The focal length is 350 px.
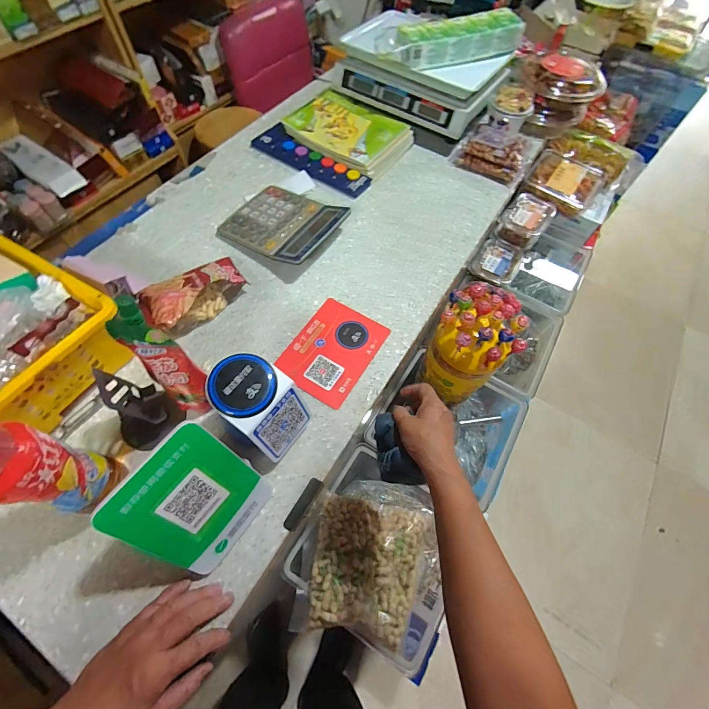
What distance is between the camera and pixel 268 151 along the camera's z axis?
76.4cm

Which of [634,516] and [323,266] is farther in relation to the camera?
[634,516]

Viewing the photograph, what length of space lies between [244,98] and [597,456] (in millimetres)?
2128

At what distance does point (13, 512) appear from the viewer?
1.380 ft

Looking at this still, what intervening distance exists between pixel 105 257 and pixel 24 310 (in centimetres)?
23.4

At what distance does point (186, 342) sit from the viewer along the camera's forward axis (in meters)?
0.537

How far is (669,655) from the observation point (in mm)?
1151

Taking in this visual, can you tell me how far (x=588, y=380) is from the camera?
1.584 metres

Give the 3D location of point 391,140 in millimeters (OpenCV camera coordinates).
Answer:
(81, -464, 755)

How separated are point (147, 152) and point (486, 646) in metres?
1.593

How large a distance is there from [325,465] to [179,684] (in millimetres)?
246

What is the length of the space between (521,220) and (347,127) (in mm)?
562

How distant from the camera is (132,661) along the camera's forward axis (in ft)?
1.039

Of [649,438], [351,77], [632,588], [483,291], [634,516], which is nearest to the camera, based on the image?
[483,291]

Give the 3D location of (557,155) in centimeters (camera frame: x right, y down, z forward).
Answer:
(68.6, -67.3, 117.8)

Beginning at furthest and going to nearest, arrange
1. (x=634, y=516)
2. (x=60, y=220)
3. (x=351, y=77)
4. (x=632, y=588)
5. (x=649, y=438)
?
1. (x=649, y=438)
2. (x=634, y=516)
3. (x=632, y=588)
4. (x=60, y=220)
5. (x=351, y=77)

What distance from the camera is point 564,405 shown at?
1.627 metres

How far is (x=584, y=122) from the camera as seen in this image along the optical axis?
118.2 centimetres

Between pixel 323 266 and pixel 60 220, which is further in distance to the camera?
pixel 60 220

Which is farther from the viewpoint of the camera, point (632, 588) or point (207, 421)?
point (632, 588)

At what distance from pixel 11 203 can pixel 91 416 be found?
3.129 ft

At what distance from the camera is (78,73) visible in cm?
113.5

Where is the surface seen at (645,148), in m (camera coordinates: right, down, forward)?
(1.356, -0.960, 1.624)
